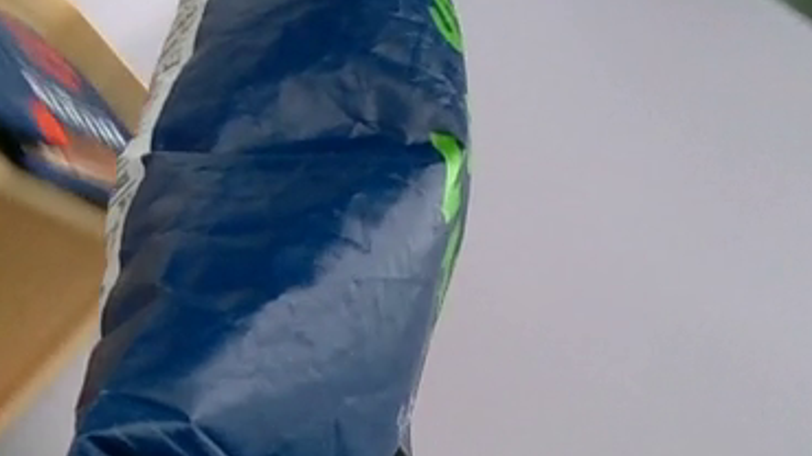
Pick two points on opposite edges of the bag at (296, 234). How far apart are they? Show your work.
Actual size ≈ 4.3 cm
Edge pixels: (114, 195), (453, 269)
Apparent size = √((453 − 114)² + (269 − 195)²) = 347 px
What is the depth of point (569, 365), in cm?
81.4
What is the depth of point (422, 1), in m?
0.111
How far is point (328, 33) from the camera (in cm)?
10.6
